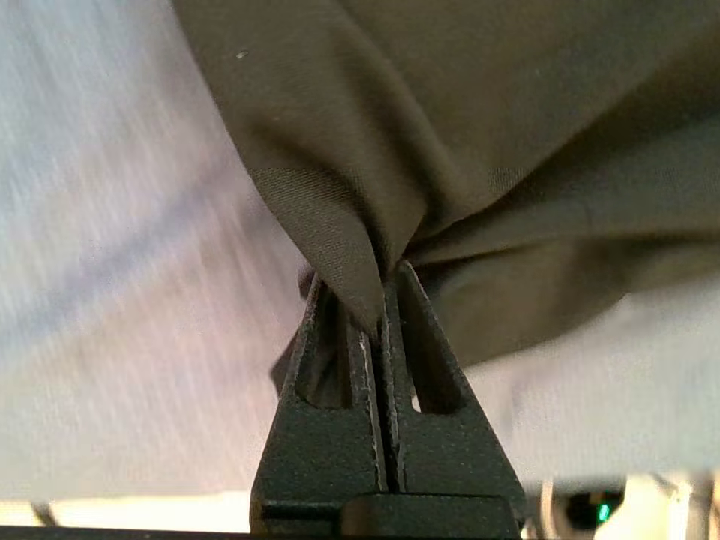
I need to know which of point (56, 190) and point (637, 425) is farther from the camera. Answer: Point (637, 425)
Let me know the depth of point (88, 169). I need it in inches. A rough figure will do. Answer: 5 inches
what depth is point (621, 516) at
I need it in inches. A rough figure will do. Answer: 26 inches
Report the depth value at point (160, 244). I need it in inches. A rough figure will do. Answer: 6 inches
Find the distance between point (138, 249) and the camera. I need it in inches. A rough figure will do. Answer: 6 inches
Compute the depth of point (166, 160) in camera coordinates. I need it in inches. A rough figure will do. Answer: 5 inches
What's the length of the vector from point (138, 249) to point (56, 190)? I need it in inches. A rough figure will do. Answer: 1 inch
